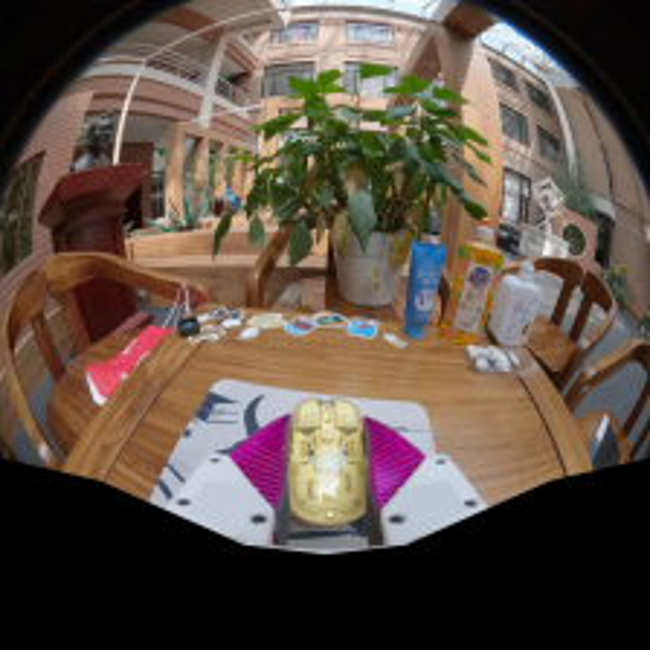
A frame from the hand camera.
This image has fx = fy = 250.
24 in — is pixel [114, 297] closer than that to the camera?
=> no
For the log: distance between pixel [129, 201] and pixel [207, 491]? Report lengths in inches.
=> ~233.1 in
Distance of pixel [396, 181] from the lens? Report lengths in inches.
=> ~24.8 in
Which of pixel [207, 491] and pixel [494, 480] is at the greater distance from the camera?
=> pixel [494, 480]
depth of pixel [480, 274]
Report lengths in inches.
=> ~13.3 in
